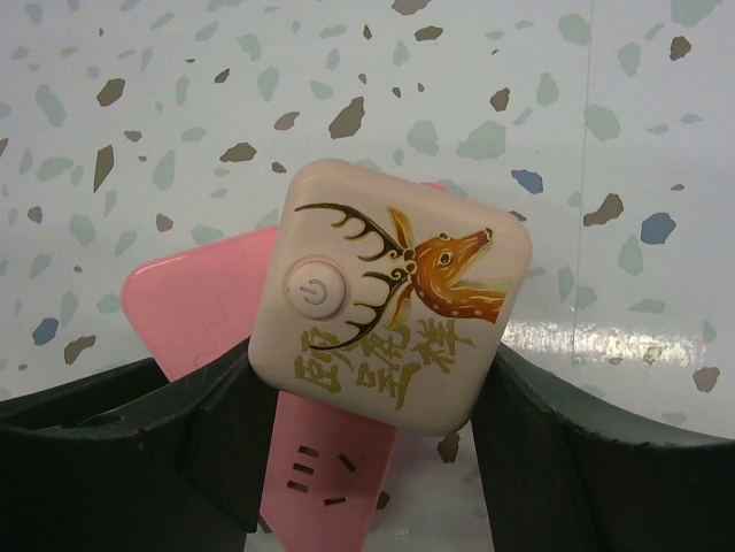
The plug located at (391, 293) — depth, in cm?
approx. 9.9 cm

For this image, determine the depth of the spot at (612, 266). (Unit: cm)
approx. 19.0 cm

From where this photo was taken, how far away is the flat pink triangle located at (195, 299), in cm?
approx. 16.8 cm

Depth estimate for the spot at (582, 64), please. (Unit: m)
approx. 0.209 m

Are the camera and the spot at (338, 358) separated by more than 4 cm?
yes

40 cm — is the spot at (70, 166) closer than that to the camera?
yes

